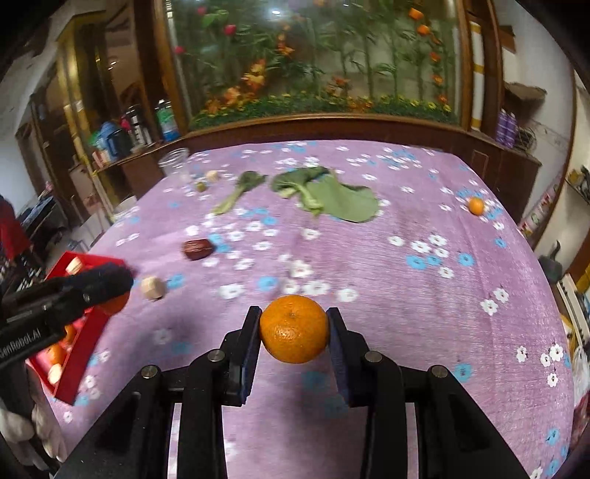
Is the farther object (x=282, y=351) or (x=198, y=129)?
(x=198, y=129)

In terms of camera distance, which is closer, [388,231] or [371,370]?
[371,370]

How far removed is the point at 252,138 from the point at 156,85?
0.919 metres

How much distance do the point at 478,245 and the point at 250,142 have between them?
51.14 inches

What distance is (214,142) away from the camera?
1265mm

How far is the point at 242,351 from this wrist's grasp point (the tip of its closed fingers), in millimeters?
52

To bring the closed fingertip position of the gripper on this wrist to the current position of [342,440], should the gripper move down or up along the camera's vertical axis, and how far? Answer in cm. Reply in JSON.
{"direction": "down", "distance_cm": 10.5}

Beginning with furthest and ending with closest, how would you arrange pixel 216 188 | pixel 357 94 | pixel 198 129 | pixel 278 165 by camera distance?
pixel 198 129 → pixel 357 94 → pixel 278 165 → pixel 216 188

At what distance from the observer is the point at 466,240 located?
0.259 metres

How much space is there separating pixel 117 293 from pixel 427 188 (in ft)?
1.576

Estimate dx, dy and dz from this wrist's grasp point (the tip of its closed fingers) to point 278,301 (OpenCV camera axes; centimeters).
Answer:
(-0.8, -1.3, -1.7)

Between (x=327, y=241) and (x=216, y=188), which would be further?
(x=216, y=188)

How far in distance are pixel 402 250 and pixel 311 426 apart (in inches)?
8.86

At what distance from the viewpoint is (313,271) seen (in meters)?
0.255

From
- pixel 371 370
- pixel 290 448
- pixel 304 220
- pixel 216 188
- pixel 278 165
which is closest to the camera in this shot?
pixel 371 370

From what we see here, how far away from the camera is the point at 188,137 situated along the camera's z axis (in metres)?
1.239

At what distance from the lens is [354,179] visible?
40.9 cm

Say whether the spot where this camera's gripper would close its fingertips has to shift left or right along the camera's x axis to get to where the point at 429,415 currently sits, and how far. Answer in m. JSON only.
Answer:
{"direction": "right", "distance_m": 0.044}

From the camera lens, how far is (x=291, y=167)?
476mm

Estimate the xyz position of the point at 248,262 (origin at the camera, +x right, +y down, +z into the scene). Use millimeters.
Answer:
(-53, 10, 278)

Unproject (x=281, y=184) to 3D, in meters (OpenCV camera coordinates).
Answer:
(-0.019, -0.130, 0.405)

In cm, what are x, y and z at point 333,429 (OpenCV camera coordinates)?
(3.3, 13.5, 13.4)

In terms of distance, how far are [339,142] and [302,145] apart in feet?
0.349

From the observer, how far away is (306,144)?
1.884ft

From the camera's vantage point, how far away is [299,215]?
0.335 meters

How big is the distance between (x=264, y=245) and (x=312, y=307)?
0.199m

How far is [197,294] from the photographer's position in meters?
0.250
